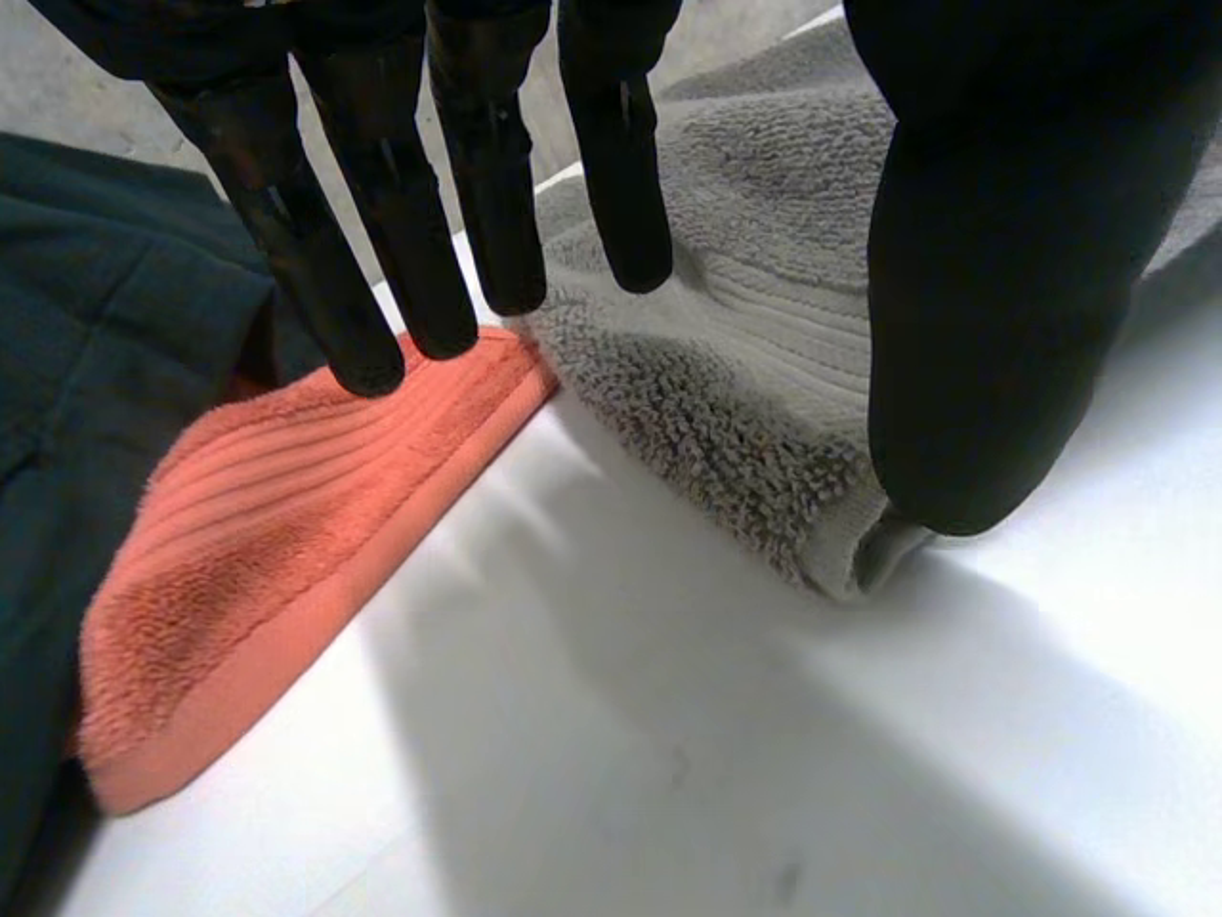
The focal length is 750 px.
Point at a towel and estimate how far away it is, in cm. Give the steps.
Location: (294, 495)
Opposite edges: (171, 447), (354, 612)
Size in pixels = √((354 - 171)² + (612 - 447)²) = 246 px
Actual size ≈ 6.9 cm
Depth = focal length · actual size / size in pixels = 750 · 6.9 / 246 = 21.0 cm
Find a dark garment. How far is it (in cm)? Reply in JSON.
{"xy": [138, 287], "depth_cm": 23.2}
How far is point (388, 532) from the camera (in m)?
0.208
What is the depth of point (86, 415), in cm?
21.4
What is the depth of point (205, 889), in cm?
14.6
